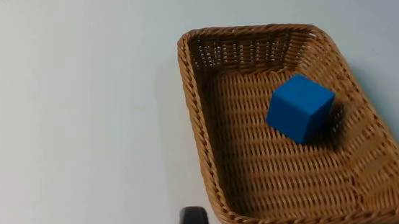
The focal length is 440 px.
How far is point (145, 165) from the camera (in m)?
0.510
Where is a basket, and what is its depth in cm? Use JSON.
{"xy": [201, 125], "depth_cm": 47.5}
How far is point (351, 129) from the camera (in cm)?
50.6
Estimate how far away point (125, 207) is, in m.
0.471
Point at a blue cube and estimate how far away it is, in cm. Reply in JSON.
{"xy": [298, 108], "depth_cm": 49.2}
